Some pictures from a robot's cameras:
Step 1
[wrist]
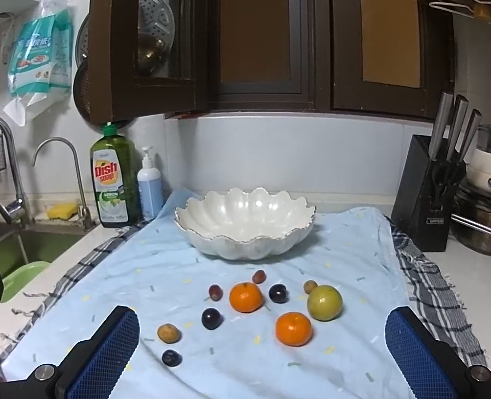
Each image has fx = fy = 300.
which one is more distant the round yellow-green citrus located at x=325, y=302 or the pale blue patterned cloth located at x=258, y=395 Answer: The round yellow-green citrus
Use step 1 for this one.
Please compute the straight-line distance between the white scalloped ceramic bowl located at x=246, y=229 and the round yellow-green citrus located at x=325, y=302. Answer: 32.1 centimetres
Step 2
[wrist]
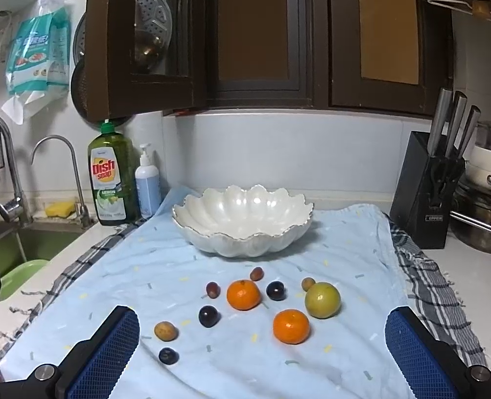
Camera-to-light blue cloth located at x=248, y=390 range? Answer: 26.6 centimetres
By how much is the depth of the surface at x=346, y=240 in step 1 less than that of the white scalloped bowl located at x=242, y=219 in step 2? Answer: 9.5 centimetres
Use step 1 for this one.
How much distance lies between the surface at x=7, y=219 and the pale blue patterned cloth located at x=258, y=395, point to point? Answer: 87.3 centimetres
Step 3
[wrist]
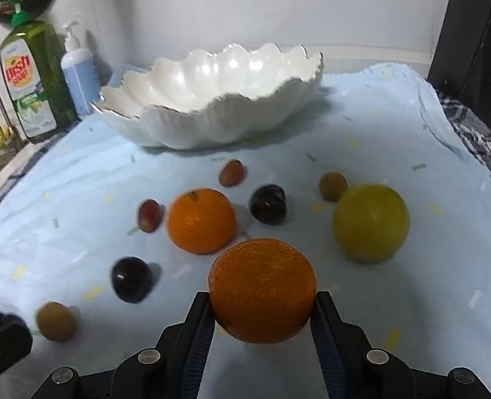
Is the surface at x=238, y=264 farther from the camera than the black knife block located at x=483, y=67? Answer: No
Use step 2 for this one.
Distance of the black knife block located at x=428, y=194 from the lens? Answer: 52.1 centimetres
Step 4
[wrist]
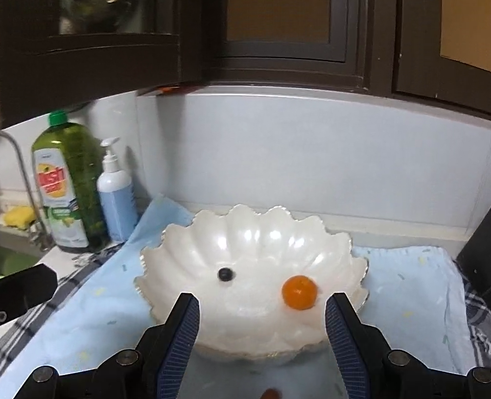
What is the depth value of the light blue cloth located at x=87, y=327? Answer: 32.9 centimetres
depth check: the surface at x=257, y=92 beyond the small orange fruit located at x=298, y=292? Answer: Yes
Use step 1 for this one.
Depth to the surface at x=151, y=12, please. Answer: 62.7 centimetres
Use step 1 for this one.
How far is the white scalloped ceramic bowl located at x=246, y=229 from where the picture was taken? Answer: 66.6 centimetres
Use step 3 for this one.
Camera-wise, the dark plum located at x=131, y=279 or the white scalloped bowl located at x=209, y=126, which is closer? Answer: The dark plum
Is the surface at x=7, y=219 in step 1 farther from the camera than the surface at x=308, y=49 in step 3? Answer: Yes
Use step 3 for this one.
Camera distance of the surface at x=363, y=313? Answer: 15.0 centimetres
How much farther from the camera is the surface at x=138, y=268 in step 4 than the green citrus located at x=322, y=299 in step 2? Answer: 8.1 centimetres
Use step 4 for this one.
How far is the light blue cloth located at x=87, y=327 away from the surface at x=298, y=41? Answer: 58.8 centimetres
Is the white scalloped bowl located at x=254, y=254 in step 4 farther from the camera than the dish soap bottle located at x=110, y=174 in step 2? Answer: No
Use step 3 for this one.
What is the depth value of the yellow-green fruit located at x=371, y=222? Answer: 15.7 centimetres
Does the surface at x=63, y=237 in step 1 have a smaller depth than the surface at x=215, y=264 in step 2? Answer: No
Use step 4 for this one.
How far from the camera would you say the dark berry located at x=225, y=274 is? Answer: 41.4 centimetres
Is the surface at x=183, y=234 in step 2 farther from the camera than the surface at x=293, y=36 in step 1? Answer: No
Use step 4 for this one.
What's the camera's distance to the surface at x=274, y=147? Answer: 45.7 centimetres
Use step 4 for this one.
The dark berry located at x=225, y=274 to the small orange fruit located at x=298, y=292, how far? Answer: 11.2 centimetres
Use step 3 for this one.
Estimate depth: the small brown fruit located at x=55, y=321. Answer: 14.9 centimetres
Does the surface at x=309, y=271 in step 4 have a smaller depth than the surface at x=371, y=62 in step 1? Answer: Yes
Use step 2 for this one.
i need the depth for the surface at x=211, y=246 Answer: 51.1 centimetres
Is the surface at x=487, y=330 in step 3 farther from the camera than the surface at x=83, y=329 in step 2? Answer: No
